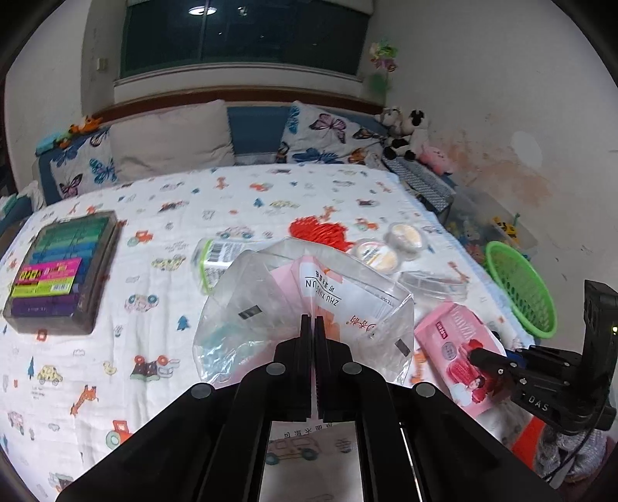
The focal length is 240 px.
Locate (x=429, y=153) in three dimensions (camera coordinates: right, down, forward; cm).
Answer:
(69.1, -62.0, 113.1)

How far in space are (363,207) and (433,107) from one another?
1.284 m

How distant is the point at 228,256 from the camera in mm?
230

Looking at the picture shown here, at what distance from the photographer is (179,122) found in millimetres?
814

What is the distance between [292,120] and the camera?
1.070 meters

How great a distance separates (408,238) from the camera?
350 millimetres

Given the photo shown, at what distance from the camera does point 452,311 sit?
0.220m

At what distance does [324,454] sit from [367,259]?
0.766 feet

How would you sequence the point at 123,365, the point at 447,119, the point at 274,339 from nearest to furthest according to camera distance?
the point at 274,339, the point at 123,365, the point at 447,119

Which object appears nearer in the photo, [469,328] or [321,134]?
[469,328]

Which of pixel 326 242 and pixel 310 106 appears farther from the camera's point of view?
pixel 310 106

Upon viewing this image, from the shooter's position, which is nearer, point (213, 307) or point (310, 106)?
point (213, 307)

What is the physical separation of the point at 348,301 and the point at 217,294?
7.9 cm

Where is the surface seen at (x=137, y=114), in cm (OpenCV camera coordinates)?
(-101.2, -88.0, 93.0)

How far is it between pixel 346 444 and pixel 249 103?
5.039 feet

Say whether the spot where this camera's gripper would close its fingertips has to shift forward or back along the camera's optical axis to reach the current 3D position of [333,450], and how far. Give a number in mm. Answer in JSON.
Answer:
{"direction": "forward", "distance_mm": 28}

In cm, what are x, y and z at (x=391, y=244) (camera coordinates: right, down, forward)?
(13.6, -2.9, 37.3)

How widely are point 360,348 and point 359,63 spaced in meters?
2.408

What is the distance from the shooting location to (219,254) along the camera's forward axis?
0.231m

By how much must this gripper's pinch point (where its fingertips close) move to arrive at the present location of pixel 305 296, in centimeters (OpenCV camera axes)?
(-0.1, -1.7, -0.4)

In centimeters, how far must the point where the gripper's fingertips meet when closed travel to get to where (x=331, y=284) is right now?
2.7

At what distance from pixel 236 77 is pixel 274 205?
1650mm

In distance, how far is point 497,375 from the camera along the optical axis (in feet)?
0.483

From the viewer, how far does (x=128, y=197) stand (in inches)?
14.79

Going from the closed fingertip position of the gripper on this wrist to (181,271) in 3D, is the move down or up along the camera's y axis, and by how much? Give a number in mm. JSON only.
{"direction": "up", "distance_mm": 24}

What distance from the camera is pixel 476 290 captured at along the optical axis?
33.3 centimetres

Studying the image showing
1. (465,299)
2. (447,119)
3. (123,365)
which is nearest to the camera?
(123,365)
